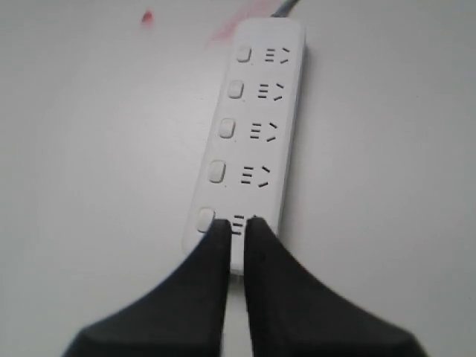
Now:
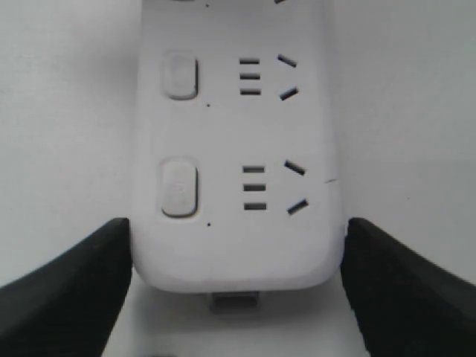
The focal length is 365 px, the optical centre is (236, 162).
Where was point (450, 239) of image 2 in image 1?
[351, 271]
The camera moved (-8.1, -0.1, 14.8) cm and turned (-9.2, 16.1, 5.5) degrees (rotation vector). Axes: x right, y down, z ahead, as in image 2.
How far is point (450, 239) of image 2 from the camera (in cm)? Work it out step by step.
In image 1: (351, 271)
Lens distortion: small
Without the rotation = (351, 271) rotated by (9.2, -16.1, -5.5) degrees = (249, 200)
Parallax in x = 249 − 450 = -201 px
Pixels from centre = 249 − 236 = 13 px
Depth = (focal length × move right − pixels from centre × move ahead) / parallax = (365 × (-8.1) − 13 × 14.8) / (-201) = (-2956.5 − 192.4) / (-201) = -3148.9 / (-201) = 15.7 cm
